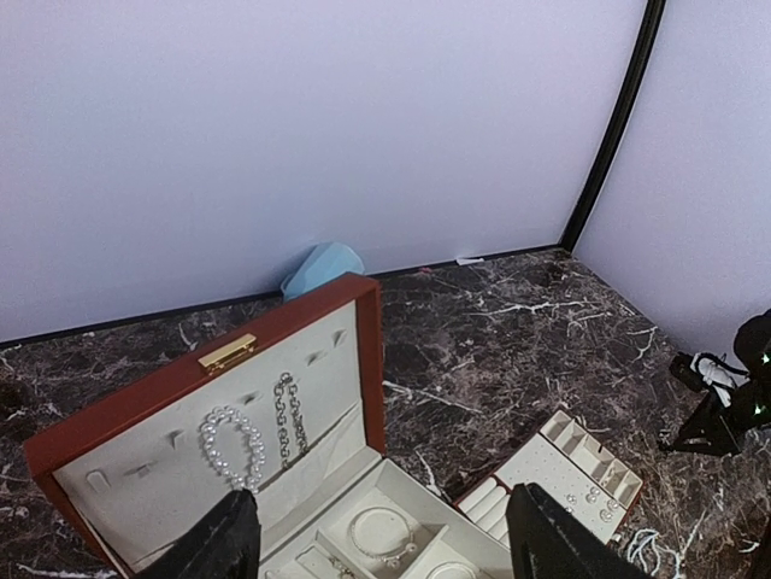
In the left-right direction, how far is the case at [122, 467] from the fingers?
To be in line with the case at [122, 467], the fingertips should slide 13.2 centimetres left.
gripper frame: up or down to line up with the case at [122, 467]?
In gripper coordinates, pointing straight at the case at [122, 467] requires the gripper to move down.
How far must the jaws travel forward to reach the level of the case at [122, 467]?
Moving straight along its axis, the tool tip reaches the level of the case at [122, 467] after 5.6 centimetres.
